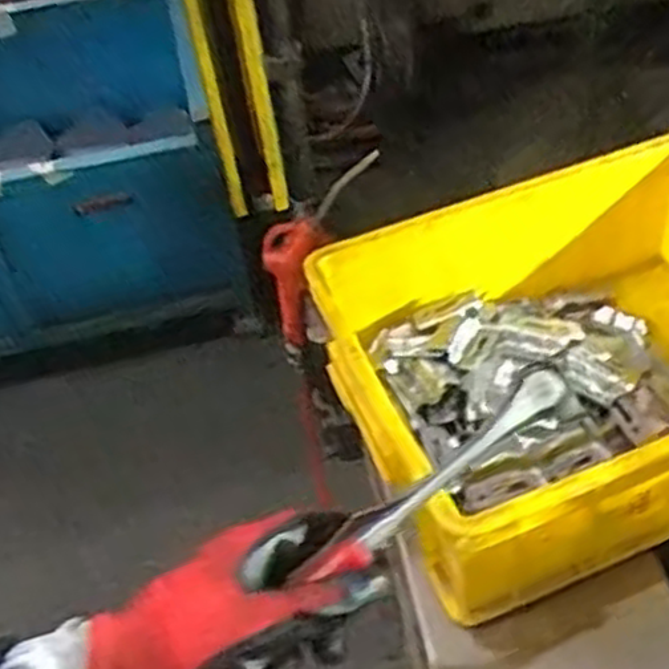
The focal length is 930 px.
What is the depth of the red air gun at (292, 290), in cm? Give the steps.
Opposite edges: (312, 217), (286, 341)
Real size ≈ 11.2 cm
Apparent size = √((312 − 286)² + (341 − 217)²) = 127 px
Distance = focal length × real size / apparent size = 930 × 11.2 / 127 = 82.0 cm
